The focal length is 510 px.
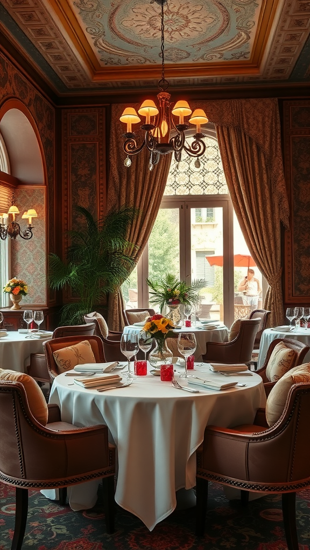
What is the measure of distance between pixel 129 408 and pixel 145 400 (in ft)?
0.32

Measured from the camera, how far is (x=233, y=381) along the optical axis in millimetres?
3023

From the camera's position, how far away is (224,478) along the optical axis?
262cm

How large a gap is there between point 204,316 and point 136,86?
366cm

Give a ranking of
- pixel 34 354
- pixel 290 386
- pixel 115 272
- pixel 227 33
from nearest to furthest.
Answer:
1. pixel 290 386
2. pixel 34 354
3. pixel 227 33
4. pixel 115 272

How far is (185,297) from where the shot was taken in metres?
6.13

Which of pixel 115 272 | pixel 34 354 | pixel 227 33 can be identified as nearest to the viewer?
pixel 34 354

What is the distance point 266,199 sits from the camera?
752 cm

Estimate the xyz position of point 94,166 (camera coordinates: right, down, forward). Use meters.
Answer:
(-0.92, -1.66, 7.77)

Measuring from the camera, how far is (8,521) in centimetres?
290

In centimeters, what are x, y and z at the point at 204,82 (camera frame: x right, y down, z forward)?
(72, -281, 740)

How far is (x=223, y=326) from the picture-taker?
235 inches

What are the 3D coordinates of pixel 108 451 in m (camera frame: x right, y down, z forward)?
(-0.25, 0.95, 2.72)

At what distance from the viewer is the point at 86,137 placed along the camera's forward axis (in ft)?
25.5

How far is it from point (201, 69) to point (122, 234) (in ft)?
8.43

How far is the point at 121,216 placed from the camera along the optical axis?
7340mm

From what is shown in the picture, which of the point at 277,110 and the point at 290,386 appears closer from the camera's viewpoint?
the point at 290,386

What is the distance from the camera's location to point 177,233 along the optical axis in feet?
26.4

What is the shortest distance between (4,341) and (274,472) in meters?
3.07

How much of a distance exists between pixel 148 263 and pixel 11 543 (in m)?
5.68

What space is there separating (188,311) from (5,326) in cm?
227

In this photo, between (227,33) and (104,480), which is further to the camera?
(227,33)

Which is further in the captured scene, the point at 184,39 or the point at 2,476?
the point at 184,39
